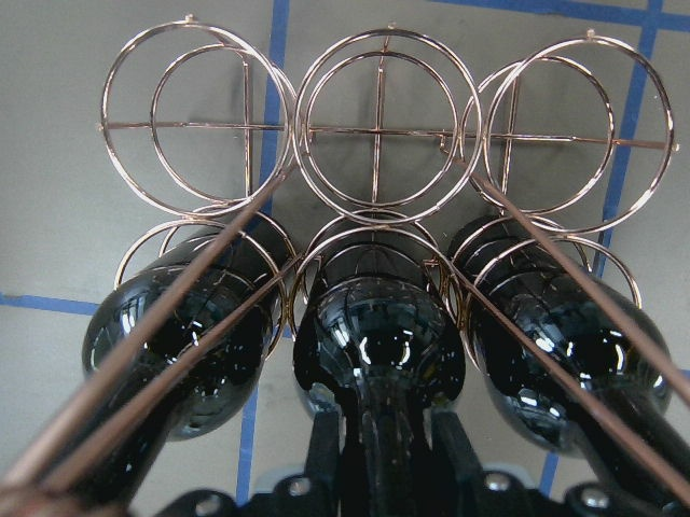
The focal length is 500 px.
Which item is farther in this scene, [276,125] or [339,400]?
[276,125]

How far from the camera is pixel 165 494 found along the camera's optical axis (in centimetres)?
40.1

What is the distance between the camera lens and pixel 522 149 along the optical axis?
33.3cm

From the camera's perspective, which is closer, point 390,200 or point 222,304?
point 222,304

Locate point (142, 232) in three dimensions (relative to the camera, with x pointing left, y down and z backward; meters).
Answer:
(0.147, -0.016, -0.352)

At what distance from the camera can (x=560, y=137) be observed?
0.328 m

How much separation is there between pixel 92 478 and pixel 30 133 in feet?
0.980

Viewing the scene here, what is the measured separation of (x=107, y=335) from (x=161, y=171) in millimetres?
176

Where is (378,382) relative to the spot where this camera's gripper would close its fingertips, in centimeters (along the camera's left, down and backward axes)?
(0.2, -1.9, -0.2)

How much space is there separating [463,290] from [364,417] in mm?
130

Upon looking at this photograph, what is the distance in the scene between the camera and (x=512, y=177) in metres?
0.338

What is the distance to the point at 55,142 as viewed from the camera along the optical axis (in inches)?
13.35

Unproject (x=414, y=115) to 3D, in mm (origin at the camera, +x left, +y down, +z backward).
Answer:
(-42, -92, -329)

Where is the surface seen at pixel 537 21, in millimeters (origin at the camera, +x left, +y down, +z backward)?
(-118, -149, -315)

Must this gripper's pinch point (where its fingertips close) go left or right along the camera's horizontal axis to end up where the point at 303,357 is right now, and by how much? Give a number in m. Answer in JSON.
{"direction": "left", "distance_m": 0.029}

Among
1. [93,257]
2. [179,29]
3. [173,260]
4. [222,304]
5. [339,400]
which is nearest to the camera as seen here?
[339,400]

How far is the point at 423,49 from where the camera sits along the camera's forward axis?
31.9 cm

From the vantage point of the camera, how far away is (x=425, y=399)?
16.4 cm

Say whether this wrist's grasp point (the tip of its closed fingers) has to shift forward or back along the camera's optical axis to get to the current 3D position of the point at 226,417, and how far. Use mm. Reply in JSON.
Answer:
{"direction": "forward", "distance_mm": 37}

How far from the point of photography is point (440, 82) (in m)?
0.315

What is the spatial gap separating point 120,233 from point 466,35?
27.0cm

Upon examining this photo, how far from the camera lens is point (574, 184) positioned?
338 millimetres

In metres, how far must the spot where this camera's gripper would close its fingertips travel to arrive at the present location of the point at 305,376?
0.045

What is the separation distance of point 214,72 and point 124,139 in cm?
7.7

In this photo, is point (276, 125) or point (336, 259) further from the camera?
point (276, 125)

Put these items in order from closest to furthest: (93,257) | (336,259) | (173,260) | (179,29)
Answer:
(173,260)
(336,259)
(179,29)
(93,257)

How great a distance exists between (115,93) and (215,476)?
0.296 m
